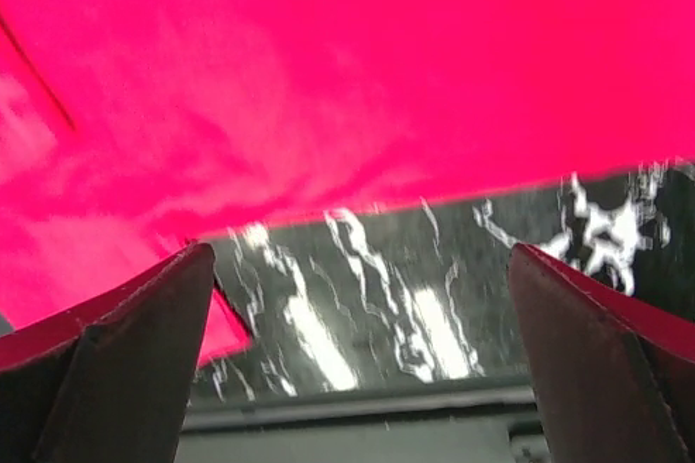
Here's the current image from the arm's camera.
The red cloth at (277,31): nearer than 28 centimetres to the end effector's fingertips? Yep
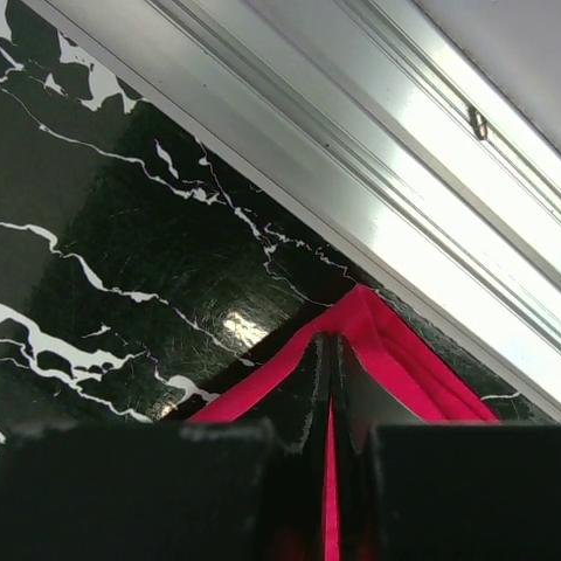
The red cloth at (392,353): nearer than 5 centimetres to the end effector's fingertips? Yep
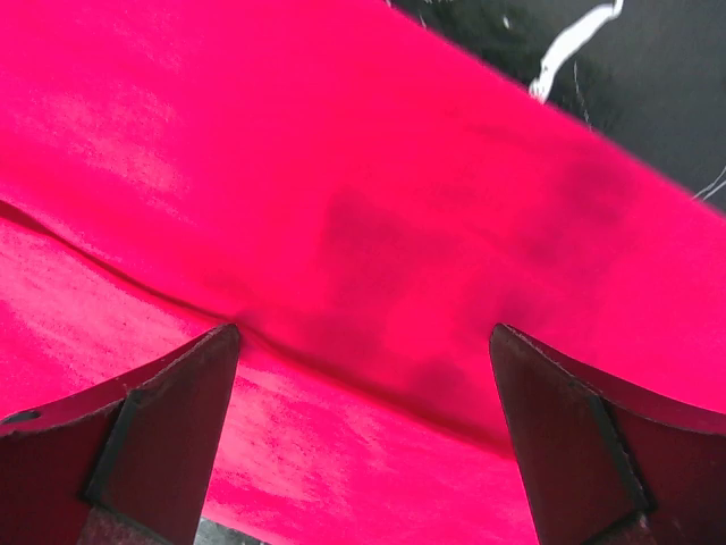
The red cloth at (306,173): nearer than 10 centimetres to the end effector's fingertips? Yep
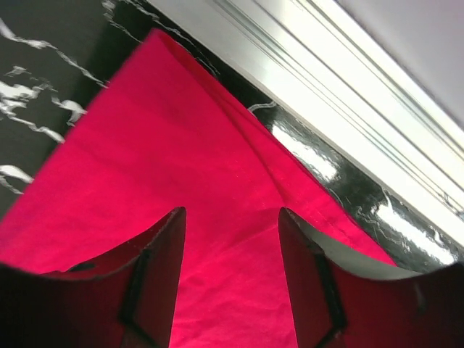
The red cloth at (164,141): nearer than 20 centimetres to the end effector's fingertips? Yep
